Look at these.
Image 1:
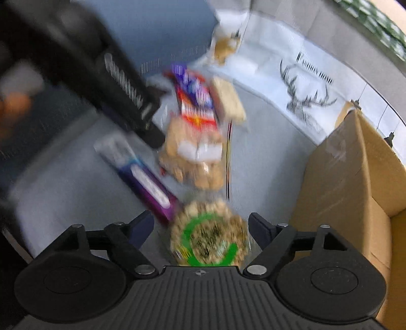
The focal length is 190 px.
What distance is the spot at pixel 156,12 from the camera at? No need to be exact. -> About 9 in
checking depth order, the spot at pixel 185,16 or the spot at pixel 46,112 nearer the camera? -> The spot at pixel 46,112
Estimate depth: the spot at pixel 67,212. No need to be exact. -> About 7 in
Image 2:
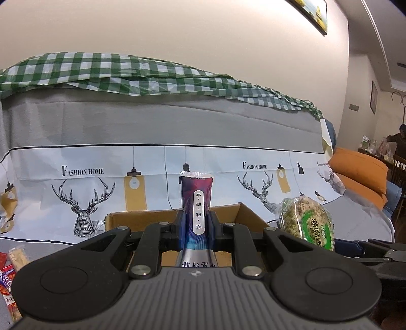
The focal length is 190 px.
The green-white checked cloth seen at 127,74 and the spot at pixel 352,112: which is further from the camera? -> The spot at pixel 352,112
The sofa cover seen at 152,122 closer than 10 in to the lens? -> Nope
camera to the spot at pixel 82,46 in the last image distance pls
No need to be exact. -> About 19 in
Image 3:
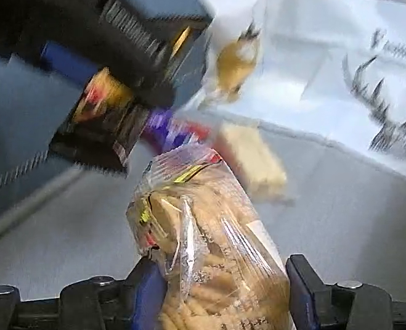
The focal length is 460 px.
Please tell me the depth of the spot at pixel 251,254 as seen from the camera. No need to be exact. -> About 5 in
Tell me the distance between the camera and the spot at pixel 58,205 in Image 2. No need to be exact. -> About 17 in
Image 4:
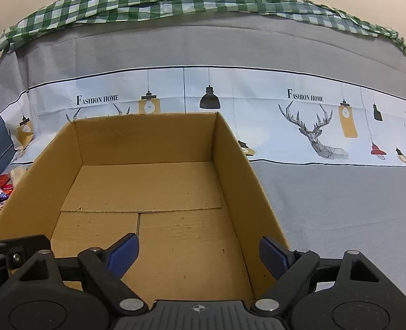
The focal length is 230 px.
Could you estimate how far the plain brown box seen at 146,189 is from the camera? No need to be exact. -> About 15 in
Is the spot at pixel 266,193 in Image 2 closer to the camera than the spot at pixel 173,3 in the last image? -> Nope
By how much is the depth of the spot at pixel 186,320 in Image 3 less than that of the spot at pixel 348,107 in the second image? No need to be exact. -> 77 in
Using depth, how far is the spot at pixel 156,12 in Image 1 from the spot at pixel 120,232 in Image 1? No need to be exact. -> About 13 in
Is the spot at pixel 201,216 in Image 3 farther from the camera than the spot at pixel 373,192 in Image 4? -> Nope
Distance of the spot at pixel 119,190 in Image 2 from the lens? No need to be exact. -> About 21 in
